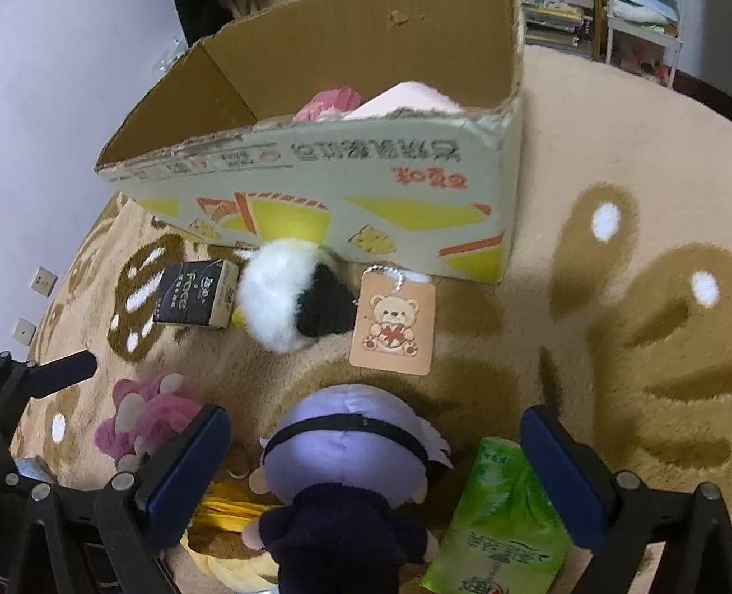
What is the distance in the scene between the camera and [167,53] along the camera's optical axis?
32.28 inches

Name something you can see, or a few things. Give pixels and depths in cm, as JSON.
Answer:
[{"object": "beige patterned rug", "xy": [657, 216], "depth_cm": 15.1}, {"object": "green tissue pack", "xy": [499, 529], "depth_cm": 10.3}, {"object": "yellow plush", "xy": [228, 538], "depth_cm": 10.3}, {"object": "cardboard box", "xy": [343, 194], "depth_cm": 13.1}]

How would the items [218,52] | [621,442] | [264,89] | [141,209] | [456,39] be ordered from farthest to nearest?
[141,209] → [264,89] → [218,52] → [456,39] → [621,442]

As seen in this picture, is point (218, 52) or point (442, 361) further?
point (218, 52)

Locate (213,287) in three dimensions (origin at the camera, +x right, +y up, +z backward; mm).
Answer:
(-100, 7, -211)

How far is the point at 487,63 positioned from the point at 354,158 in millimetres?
149

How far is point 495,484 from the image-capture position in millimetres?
113

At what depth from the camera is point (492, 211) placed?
11.3 cm

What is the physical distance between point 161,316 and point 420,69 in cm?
25.1

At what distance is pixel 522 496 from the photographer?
106 millimetres

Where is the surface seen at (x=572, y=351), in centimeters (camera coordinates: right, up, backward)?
(10.0, -2.6, -14.6)

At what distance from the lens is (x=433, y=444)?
137 mm

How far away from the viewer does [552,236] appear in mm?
171

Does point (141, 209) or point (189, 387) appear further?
point (141, 209)

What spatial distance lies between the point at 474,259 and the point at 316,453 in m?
0.11

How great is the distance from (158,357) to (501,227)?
25.2cm

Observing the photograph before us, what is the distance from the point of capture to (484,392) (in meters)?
0.15

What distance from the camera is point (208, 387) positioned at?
8.10 inches
